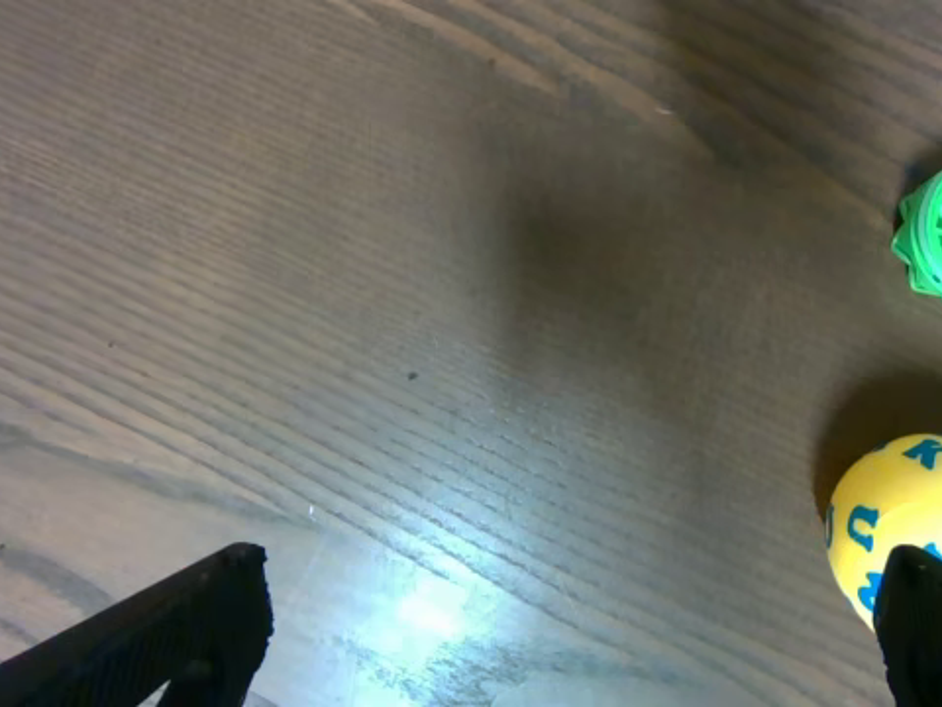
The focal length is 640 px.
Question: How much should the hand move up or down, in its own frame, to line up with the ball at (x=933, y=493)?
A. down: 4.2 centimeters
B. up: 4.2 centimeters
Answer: A

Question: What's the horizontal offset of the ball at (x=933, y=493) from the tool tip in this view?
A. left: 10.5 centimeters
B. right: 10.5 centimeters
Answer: B

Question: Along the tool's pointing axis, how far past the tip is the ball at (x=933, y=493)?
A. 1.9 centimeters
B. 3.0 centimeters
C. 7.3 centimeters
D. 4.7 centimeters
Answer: C

